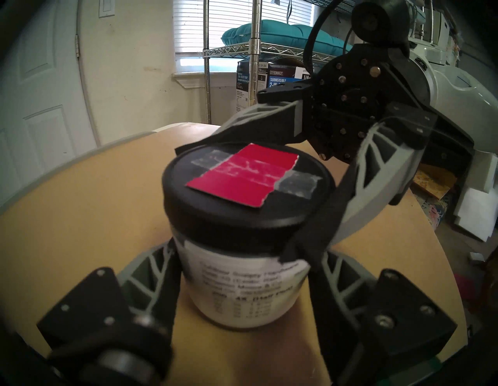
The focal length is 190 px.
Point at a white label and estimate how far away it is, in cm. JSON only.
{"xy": [237, 291], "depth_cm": 7.5}
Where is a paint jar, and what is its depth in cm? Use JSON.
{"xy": [230, 243], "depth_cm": 6.2}
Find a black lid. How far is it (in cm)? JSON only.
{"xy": [213, 221], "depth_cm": 5.9}
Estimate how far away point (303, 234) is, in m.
0.06
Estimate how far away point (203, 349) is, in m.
0.09
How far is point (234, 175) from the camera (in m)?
0.08
